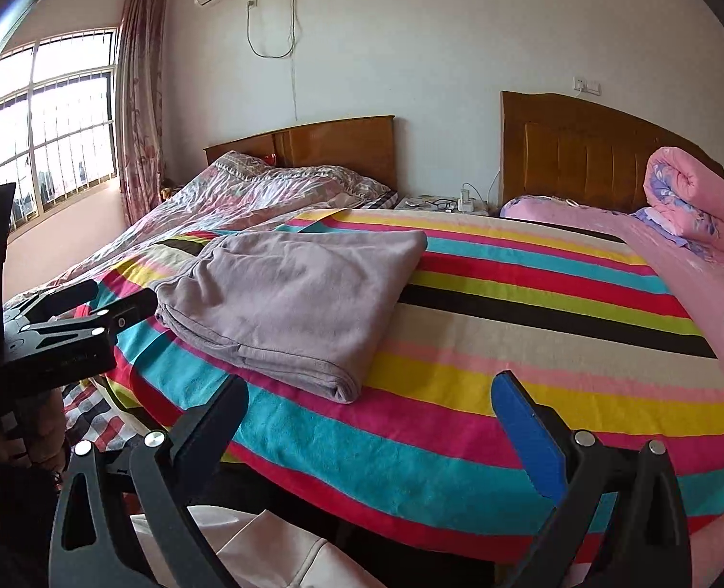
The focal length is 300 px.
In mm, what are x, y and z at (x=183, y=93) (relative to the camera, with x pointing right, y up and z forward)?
(-1555, 1719, 1759)

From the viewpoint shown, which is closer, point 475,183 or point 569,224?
point 569,224

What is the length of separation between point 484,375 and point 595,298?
23.4 cm

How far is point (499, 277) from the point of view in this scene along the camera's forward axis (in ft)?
1.247

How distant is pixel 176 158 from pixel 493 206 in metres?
2.651

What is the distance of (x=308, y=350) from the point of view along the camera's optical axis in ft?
0.767

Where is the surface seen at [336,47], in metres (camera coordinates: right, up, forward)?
(-0.174, 1.508, 1.345)

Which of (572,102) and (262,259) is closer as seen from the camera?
(262,259)

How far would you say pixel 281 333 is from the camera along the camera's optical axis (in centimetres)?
25.6

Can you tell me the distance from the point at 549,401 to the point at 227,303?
0.343m

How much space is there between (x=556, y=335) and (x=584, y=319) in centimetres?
6.1

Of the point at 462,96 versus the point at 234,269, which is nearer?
the point at 234,269

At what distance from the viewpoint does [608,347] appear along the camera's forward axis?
237 mm

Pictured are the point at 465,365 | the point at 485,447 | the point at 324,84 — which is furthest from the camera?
the point at 324,84

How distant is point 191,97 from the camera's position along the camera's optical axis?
176.6 cm

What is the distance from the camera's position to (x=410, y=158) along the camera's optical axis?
5.267 ft

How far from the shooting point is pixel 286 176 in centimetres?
160.2

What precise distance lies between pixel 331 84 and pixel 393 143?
0.566 m

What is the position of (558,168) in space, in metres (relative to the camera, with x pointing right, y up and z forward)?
(1.003, 0.650, 1.181)

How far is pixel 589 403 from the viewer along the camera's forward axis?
18.9cm

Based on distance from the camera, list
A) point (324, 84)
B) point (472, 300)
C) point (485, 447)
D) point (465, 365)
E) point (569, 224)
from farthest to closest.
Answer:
point (324, 84) → point (569, 224) → point (472, 300) → point (465, 365) → point (485, 447)

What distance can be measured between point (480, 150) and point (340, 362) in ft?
5.390

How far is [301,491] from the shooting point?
0.186 m
